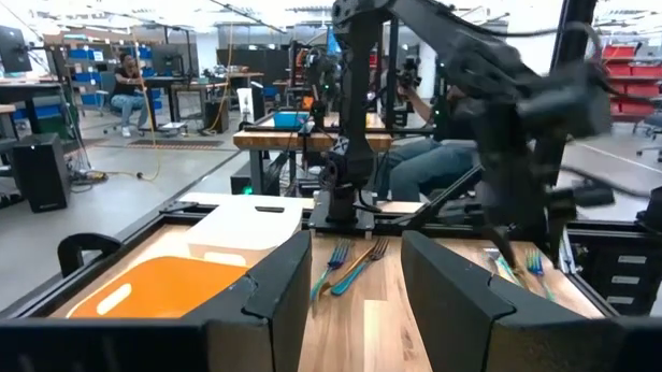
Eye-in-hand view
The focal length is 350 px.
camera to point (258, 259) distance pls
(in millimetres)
Close to 462 millimetres.
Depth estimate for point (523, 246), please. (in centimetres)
Estimated at 63.5 centimetres.
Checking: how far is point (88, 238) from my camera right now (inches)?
About 22.2 inches from the camera.
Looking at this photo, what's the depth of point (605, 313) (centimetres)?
I'd say 46.1 centimetres.
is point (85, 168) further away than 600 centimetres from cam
no
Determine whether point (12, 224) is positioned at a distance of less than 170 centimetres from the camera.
no
